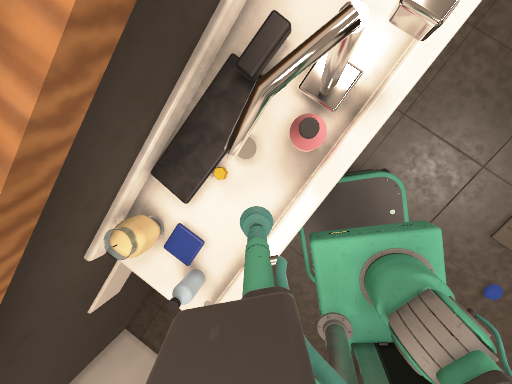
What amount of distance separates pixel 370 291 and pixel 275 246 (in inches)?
9.59

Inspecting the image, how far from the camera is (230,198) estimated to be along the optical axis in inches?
23.59

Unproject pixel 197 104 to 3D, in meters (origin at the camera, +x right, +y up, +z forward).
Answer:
(-0.139, 0.208, 0.561)

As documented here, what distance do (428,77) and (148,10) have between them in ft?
4.47

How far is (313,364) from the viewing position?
0.08 metres

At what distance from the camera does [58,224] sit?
1.568 feet

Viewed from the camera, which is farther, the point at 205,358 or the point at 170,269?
the point at 170,269

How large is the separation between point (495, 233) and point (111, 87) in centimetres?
174.0

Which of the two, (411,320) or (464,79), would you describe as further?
(464,79)

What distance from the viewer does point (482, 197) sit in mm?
1225

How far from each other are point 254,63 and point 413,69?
298 mm

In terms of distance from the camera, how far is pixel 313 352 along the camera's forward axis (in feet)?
0.28

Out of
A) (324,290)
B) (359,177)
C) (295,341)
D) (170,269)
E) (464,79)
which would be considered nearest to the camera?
(295,341)

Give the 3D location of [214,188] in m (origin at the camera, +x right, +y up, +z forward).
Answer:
(-0.106, 0.009, 0.603)

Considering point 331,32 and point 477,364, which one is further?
point 477,364

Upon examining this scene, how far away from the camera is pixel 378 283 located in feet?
1.71

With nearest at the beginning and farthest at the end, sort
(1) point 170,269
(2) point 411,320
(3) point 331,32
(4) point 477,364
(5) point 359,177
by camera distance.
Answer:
(3) point 331,32 → (4) point 477,364 → (2) point 411,320 → (1) point 170,269 → (5) point 359,177

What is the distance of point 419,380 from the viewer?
506mm

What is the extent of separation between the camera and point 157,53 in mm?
423

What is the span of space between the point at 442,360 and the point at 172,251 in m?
0.59

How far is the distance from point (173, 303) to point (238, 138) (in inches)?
15.67

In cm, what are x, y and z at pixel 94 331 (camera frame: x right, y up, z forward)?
(-79.3, -68.5, 115.9)

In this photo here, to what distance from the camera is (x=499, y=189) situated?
3.955 ft
